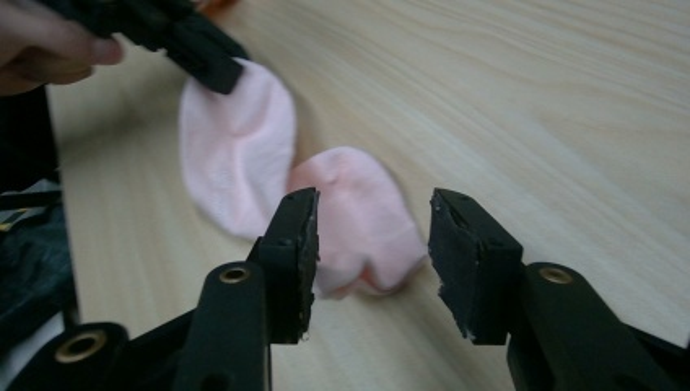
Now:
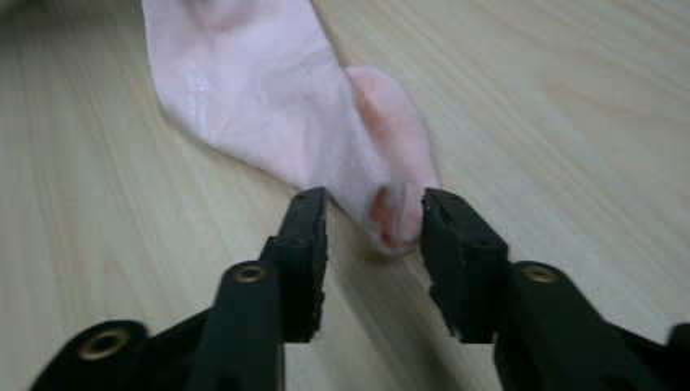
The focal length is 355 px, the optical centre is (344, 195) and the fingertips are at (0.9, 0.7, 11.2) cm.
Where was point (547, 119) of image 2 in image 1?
[546, 146]
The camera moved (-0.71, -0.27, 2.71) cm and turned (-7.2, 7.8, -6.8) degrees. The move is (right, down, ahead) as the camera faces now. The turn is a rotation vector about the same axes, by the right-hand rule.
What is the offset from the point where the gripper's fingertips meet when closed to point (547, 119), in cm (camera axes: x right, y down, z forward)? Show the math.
Same point in image 1: (546, 146)
Lens distortion: small
Corrected for the turn = (546, 146) rotated by (7.2, -7.8, 6.8) degrees = (496, 125)
Shift in x = 496 - 547 = -51 px
Pixels from centre = 496 - 344 = 152 px
Depth = (focal length · move right - pixels from centre · move ahead) / shift = (355 · (-0.71) - 152 · 2.71) / (-51) = (-252.05 - 411.92) / (-51) = -663.97 / (-51) = 13.0 cm
Right of the camera = (x - centre x) · depth / focal length = (547 - 344) · 13.0 / 355 = 7.4 cm
Down from the camera = (y - centre y) · depth / focal length = (119 - 195) · 13.0 / 355 = -2.8 cm
From the fingertips = (right, down, depth) - fingertips = (7.4, -2.8, 13.0) - (0.9, 0.7, 11.2) = (6.5, -3.5, 1.8) cm
Would the fingertips close on that exact spot? no
